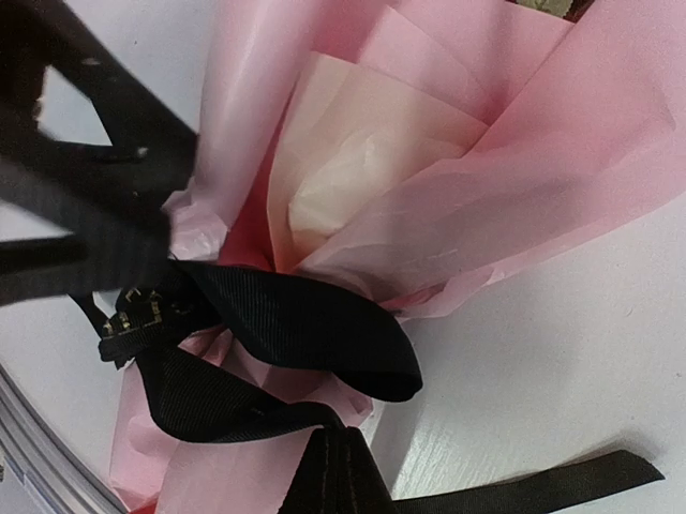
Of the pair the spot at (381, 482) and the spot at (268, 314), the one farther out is the spot at (268, 314).
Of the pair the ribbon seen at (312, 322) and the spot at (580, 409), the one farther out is the spot at (580, 409).
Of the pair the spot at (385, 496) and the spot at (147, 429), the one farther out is the spot at (147, 429).
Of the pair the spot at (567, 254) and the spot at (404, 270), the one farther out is the spot at (567, 254).
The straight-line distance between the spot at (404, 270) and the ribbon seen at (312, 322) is 3.0 centimetres.
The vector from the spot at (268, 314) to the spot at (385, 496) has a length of 5.2 centimetres.
